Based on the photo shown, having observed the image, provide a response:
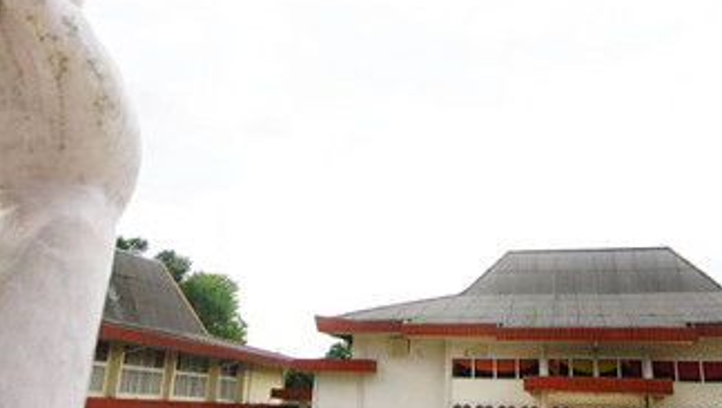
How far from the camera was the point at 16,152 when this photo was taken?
2.32 m

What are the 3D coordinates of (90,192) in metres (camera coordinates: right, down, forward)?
(-0.94, -0.04, 2.40)

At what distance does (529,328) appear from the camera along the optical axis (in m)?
19.9

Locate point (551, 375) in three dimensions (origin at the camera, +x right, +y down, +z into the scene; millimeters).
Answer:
(5744, 5129, 20108)

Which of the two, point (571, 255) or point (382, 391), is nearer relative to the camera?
point (382, 391)

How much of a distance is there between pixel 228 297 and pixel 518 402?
30.2 meters

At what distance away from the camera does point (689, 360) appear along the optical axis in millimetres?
19532

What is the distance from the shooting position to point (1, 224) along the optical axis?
239 centimetres

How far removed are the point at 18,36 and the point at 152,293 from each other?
23.1 meters

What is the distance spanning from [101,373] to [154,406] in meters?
2.17

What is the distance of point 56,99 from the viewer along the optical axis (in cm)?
223

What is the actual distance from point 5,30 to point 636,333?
63.1 ft

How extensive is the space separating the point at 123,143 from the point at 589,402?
19821 mm

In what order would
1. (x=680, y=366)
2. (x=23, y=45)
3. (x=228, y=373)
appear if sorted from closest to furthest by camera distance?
1. (x=23, y=45)
2. (x=680, y=366)
3. (x=228, y=373)

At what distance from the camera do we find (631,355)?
19883mm

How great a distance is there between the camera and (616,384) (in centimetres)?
1863

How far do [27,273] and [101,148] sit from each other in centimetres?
47

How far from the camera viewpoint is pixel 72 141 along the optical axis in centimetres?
230

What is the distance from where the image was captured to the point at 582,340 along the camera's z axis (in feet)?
63.6

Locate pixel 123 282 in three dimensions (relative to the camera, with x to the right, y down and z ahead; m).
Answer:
(-7.85, 2.58, 22.91)

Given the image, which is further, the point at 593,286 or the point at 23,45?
the point at 593,286

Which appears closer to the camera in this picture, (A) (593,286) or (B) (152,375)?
(B) (152,375)

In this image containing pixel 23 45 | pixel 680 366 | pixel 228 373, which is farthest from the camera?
pixel 228 373
